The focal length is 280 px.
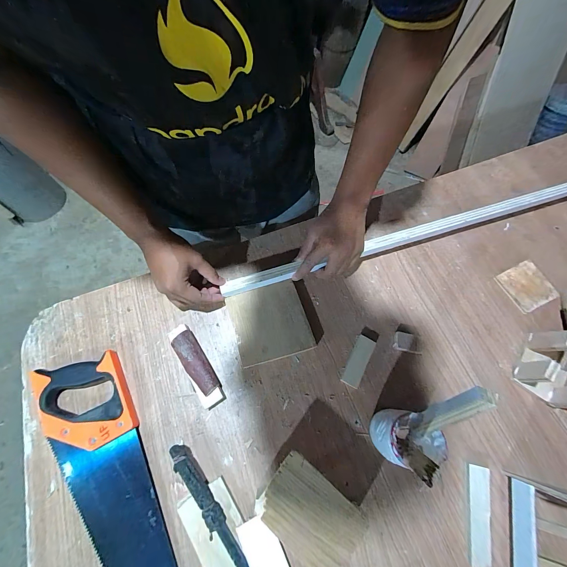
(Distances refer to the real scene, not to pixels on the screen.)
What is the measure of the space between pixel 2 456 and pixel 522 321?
1.650 meters

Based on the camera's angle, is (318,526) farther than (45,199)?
No

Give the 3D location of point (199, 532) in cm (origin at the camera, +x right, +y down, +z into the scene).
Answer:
(-10.7, 31.6, 35.6)

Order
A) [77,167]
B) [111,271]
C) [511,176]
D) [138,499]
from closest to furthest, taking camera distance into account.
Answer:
[77,167]
[138,499]
[511,176]
[111,271]

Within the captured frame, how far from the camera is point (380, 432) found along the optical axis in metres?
0.353

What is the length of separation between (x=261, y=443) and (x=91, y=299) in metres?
0.368

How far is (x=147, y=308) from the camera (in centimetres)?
46.8

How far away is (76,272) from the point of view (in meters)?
1.289

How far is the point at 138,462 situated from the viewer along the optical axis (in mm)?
382

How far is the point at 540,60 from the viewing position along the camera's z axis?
1089 millimetres

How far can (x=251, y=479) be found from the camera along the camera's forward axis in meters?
0.383

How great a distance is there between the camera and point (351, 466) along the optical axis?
39.1 centimetres

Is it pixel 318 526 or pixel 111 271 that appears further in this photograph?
pixel 111 271

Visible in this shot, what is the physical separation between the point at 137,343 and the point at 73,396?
0.114m

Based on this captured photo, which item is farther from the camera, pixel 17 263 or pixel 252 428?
pixel 17 263

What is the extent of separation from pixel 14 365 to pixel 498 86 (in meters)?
2.347

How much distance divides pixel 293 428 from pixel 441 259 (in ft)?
1.266

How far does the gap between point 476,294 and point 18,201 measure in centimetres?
183.0

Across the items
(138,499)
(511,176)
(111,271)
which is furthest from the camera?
(111,271)

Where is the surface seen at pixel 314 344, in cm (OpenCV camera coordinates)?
(4.8, 9.5, 43.6)

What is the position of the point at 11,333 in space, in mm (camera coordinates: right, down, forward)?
(-1183, 213, 1177)

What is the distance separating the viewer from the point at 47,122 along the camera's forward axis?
0.298 meters

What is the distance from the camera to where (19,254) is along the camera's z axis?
1.326 m
